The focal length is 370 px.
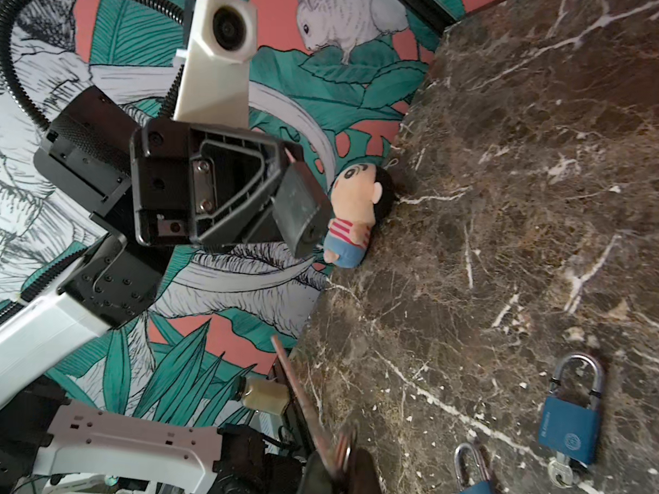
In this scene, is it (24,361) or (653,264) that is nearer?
(653,264)

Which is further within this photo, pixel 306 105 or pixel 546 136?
pixel 306 105

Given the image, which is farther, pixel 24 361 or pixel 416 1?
pixel 416 1

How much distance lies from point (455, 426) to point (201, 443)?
0.323 m

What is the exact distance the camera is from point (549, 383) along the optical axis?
0.296 metres

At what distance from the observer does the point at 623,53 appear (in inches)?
14.00

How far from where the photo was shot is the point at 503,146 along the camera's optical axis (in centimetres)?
45.1

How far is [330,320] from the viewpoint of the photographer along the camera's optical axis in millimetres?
677

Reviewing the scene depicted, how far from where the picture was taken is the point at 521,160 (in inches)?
16.40

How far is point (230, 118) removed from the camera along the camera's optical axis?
0.248 m

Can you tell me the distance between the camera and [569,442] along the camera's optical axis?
0.837ft

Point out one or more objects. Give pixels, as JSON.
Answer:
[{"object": "key", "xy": [297, 390]}]

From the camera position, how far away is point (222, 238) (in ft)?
0.713

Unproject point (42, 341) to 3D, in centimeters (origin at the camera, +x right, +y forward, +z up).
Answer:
(-25.2, 32.1, -7.9)

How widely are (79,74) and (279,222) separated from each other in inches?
24.46

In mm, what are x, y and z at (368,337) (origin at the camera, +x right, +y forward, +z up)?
(58, 549, -130)

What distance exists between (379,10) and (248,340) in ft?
2.256

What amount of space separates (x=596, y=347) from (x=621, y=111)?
20.6cm
